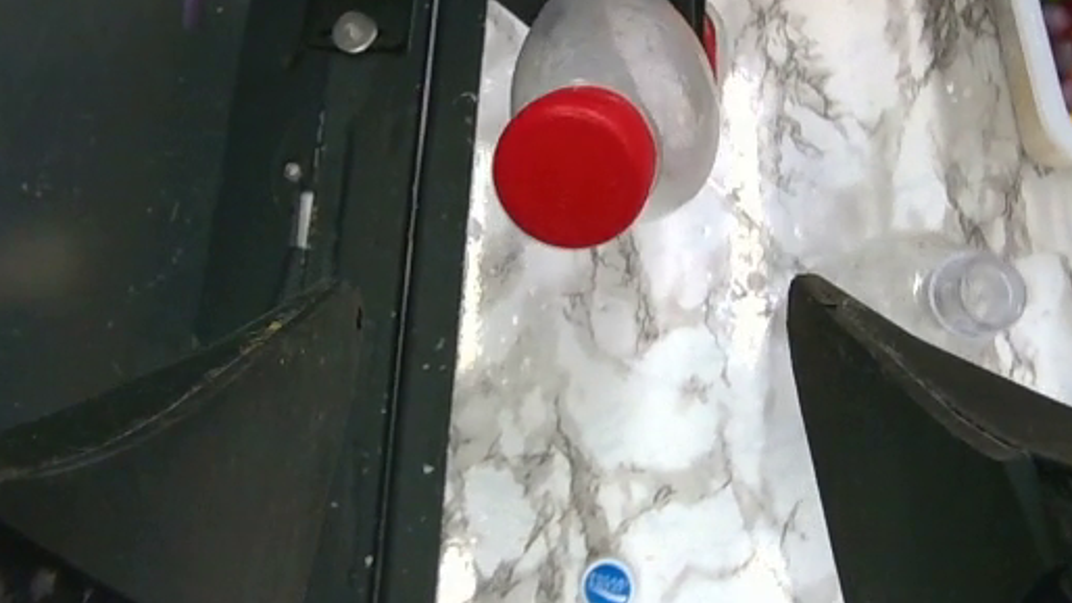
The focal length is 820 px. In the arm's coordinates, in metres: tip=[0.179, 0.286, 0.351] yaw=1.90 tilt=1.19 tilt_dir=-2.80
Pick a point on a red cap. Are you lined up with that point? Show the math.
Red cap: pixel (578, 155)
Going straight down, the gripper lands at: (611, 410)
Error right in the image ≈ 0.001 m
Error up in the image ≈ 0.026 m
Image right, in the arm's axes = (cos(yaw), sin(yaw)) = (cos(1.90), sin(1.90)) = (-0.323, 0.946)
Image up, in the arm's axes = (-sin(yaw), cos(yaw)) = (-0.946, -0.323)
Move = error right × image right + error up × image up = 0.001 × (-0.323, 0.946) + 0.026 × (-0.946, -0.323) = (-0.025, -0.007) m
Goal = tip + move = (0.179, 0.286) + (-0.025, -0.007) = (0.154, 0.279) m
Length of the move = √((-0.025)² + (-0.007)²) = 0.026 m
Lined up (within 0.02 m)? 0.026 ≥ 0.02, so no
